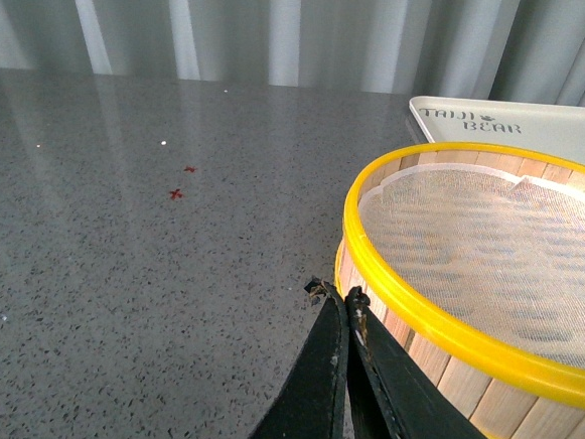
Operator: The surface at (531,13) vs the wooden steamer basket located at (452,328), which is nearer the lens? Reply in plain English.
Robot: The wooden steamer basket located at (452,328).
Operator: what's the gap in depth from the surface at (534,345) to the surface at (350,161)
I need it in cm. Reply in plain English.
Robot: The gap is 23 cm.
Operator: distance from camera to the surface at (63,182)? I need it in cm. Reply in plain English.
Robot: The depth is 38 cm.
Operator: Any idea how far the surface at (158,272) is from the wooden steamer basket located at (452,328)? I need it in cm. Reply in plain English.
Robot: ~20 cm
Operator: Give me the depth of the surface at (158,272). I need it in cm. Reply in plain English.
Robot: Estimated at 28 cm.
